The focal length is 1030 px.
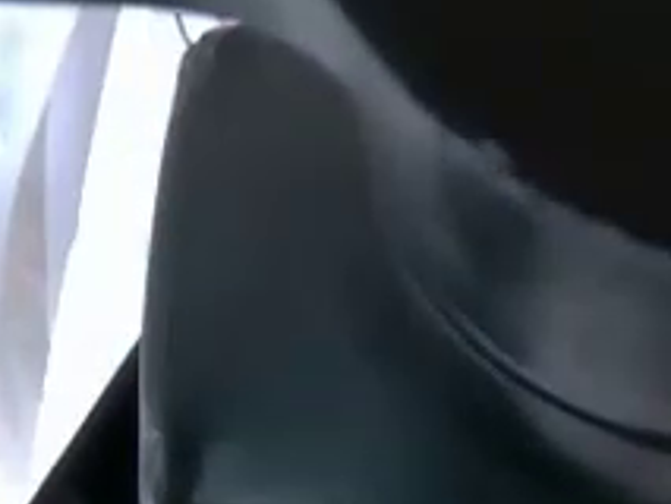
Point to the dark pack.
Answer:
(650, 285)

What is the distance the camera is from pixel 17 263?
278mm

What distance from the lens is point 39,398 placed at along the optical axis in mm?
277

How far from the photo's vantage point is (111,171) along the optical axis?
25.3cm

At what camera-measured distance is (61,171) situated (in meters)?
0.269
